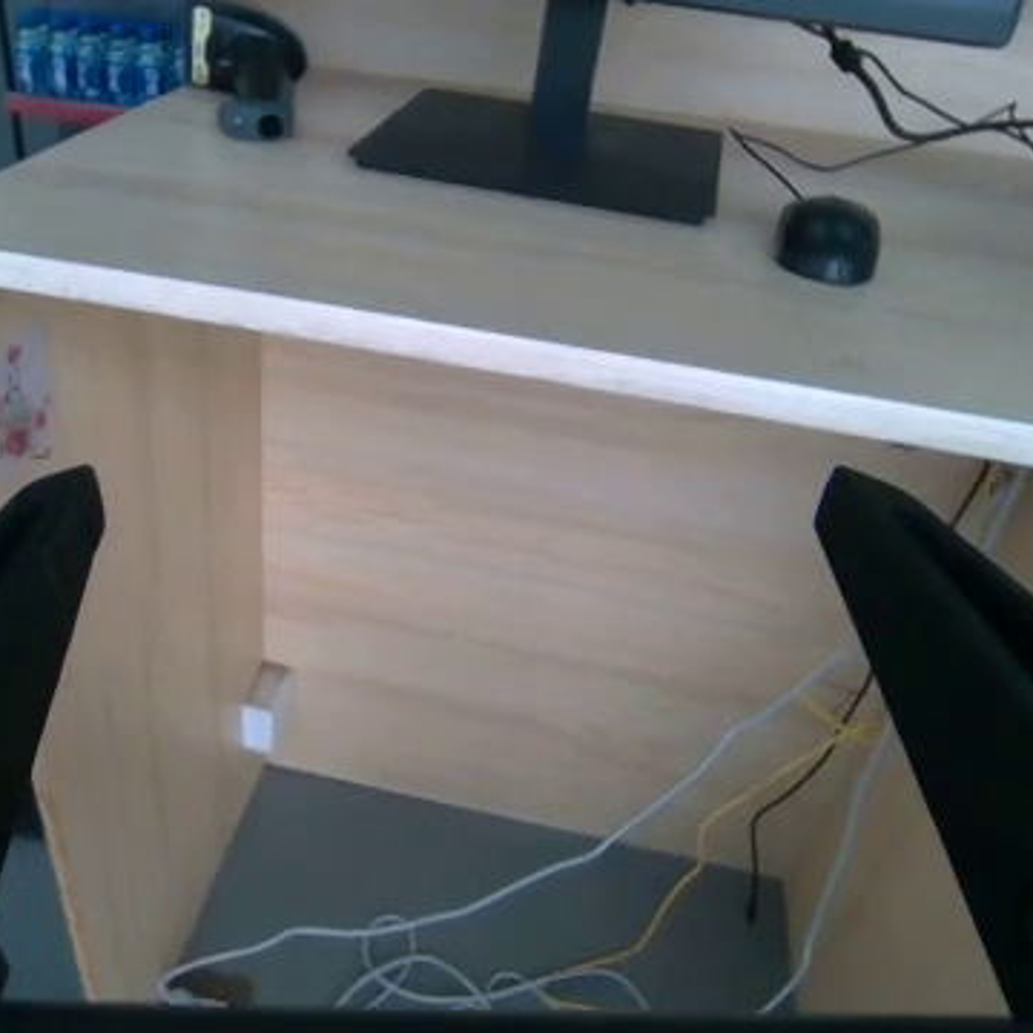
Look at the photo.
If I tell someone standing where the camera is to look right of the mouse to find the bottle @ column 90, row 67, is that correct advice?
no

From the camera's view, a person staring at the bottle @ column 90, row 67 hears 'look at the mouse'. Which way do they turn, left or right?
right

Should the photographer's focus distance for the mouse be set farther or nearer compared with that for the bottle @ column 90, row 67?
nearer

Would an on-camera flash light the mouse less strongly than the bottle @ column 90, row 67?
no

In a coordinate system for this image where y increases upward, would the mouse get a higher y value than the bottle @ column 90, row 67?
no

